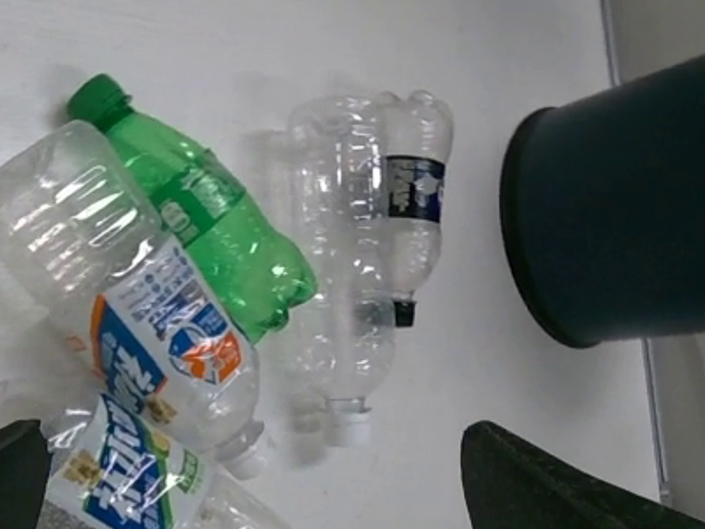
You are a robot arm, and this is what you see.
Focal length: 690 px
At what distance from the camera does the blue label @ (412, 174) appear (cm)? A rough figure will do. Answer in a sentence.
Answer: The distance between the lens and the blue label @ (412, 174) is 45cm.
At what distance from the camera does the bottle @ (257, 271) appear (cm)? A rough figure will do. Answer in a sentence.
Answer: The distance between the lens and the bottle @ (257, 271) is 36cm.
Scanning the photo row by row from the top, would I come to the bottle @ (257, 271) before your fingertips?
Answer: Yes.
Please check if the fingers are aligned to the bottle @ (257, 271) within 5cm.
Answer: no
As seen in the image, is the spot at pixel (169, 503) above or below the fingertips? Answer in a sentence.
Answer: In the image, the spot at pixel (169, 503) is below the fingertips.
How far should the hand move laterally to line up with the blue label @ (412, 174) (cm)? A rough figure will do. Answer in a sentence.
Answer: To be in line with the blue label @ (412, 174), the fingertips should slide 9cm right.
